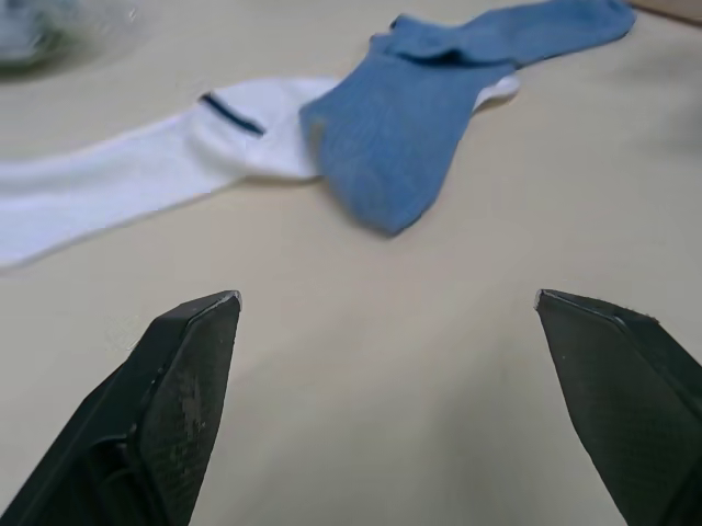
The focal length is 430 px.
Looking through the camera, the spot at pixel (126, 141) is about 23 cm away.
Checking the spot at pixel (636, 412) against the spot at pixel (477, 45), the one with less depth is the spot at pixel (636, 412).
The camera's distance to the spot at pixel (112, 159) comes out to 22 cm.
